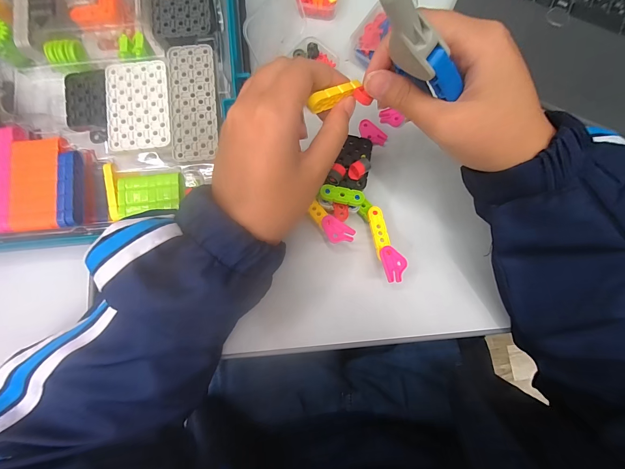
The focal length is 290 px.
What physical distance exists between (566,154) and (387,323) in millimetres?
177

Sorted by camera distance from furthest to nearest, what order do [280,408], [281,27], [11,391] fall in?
1. [280,408]
2. [281,27]
3. [11,391]

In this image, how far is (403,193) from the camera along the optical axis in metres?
0.28

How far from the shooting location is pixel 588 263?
18.5 centimetres

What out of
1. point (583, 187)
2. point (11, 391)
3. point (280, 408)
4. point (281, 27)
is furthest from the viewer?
point (280, 408)

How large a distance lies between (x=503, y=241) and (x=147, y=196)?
271 mm

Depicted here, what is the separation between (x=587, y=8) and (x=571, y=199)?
268 millimetres

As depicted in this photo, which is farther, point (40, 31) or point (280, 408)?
point (280, 408)

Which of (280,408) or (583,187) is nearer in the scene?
(583,187)

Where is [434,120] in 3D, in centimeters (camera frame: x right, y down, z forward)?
(7.4, -6.9, 17.4)

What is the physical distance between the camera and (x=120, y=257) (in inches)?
6.06

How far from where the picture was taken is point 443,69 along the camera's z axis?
15.9cm

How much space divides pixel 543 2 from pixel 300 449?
1.688 feet

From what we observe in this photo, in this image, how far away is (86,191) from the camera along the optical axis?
9.51 inches

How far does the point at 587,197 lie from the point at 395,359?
0.31 metres

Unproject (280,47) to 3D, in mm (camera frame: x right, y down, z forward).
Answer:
(-33, -194, 299)

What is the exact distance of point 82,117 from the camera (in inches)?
9.57

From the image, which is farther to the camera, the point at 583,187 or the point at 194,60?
the point at 194,60

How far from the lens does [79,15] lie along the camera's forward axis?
0.808 feet

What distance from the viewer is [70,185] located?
0.23 m

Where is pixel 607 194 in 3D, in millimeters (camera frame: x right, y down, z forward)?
(166, -23, 163)

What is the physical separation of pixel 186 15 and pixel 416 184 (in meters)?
0.25

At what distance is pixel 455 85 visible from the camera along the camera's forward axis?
0.17 m
